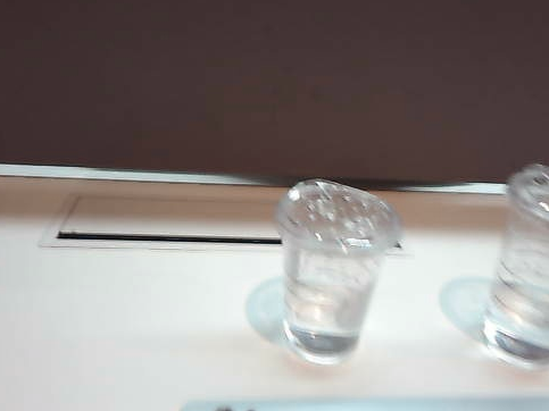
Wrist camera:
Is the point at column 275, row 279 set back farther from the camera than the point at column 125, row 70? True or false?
False.
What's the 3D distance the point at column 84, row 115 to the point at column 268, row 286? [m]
0.312
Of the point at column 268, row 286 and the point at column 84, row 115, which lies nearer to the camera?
point at column 268, row 286
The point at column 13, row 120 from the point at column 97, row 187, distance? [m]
0.120
